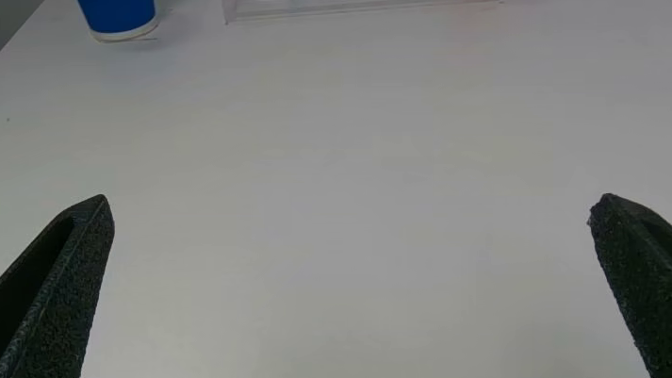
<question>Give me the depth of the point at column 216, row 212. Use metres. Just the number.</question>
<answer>0.336</answer>
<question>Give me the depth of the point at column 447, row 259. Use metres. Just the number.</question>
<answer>0.298</answer>
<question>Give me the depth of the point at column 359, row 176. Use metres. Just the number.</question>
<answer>0.355</answer>
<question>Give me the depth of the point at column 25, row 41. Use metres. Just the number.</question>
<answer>0.551</answer>
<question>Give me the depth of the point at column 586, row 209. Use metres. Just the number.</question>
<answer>0.321</answer>
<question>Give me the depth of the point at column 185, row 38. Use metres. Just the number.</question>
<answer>0.534</answer>
